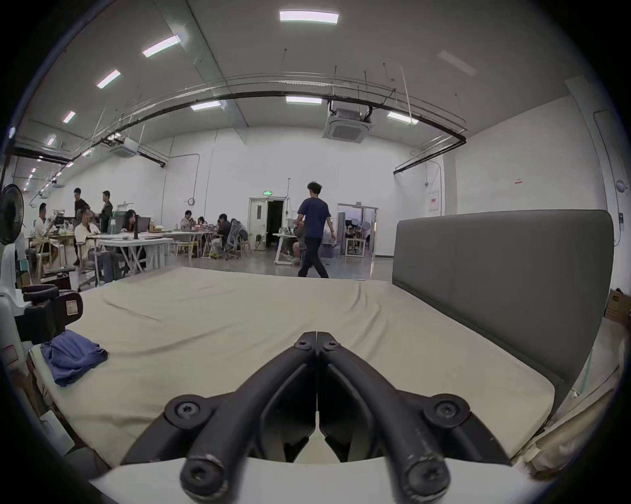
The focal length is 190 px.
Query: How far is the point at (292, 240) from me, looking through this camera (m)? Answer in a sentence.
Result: The camera sees the point at (292, 240) at a depth of 4.77 meters.
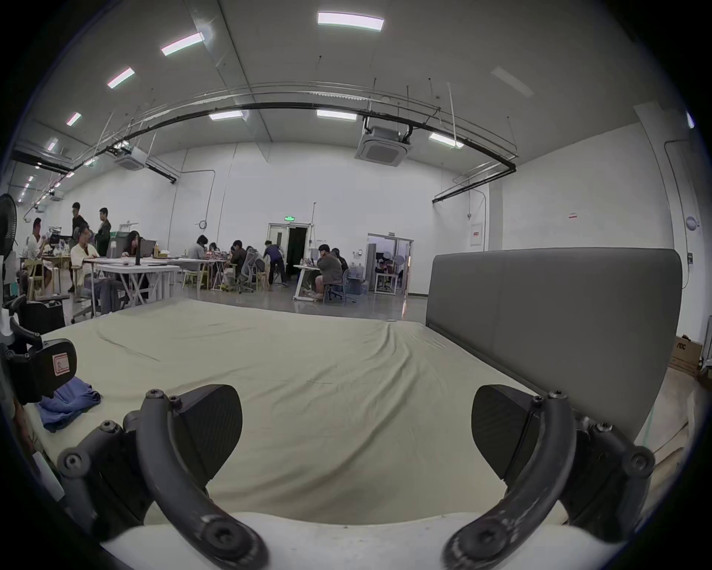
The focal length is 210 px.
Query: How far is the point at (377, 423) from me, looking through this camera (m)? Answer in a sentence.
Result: The camera sees the point at (377, 423) at a depth of 0.43 meters.
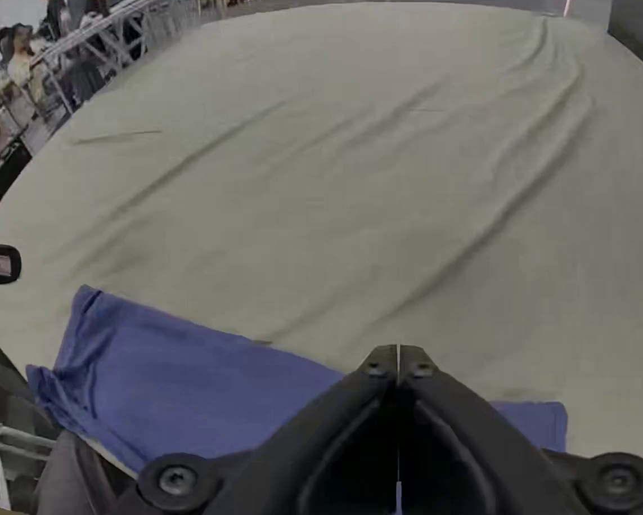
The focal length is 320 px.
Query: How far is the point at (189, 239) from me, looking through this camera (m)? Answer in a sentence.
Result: The camera sees the point at (189, 239) at a depth of 0.42 meters.
